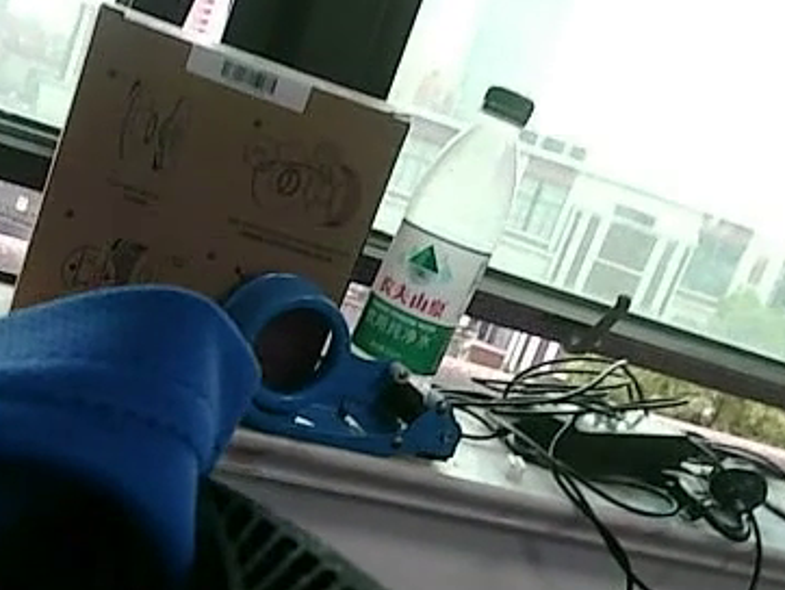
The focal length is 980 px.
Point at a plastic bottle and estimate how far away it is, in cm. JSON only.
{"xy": [456, 213], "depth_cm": 67.4}
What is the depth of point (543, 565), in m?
0.655
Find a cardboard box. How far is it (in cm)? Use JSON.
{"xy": [215, 168], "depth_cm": 57.4}
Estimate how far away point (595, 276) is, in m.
1.137
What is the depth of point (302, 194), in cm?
59.5
